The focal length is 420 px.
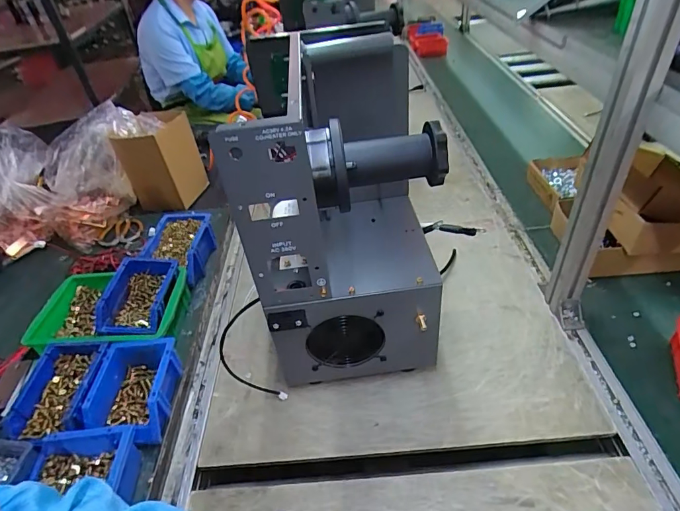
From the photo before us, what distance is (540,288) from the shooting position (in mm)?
827

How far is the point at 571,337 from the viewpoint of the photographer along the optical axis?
2.389 ft

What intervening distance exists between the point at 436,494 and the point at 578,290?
0.423 m

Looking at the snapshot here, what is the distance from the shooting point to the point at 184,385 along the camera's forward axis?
2.354ft

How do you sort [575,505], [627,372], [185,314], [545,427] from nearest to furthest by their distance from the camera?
1. [575,505]
2. [545,427]
3. [627,372]
4. [185,314]

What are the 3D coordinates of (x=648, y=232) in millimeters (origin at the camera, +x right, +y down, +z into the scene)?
(533, -41, 731)

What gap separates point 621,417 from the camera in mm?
616

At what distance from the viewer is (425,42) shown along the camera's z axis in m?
2.482

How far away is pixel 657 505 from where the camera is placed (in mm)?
523

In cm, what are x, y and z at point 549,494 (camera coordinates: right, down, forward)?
(26.8, 30.6, 54.3)

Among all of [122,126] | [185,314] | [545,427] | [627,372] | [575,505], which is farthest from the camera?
[122,126]

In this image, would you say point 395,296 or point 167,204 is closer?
point 395,296

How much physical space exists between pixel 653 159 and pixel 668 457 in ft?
2.074

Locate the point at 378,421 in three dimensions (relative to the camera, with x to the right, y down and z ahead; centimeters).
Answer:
(5.9, 25.3, 64.5)

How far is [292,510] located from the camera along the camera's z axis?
558 mm

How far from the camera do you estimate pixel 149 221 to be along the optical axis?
1118mm

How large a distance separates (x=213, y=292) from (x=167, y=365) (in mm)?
249

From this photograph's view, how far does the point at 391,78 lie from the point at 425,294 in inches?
12.40

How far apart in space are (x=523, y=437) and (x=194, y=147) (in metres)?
0.959

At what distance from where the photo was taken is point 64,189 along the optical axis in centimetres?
101.8

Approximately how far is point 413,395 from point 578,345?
0.973ft

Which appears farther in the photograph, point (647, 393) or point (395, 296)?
point (647, 393)

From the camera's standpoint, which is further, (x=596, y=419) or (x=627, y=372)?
(x=627, y=372)
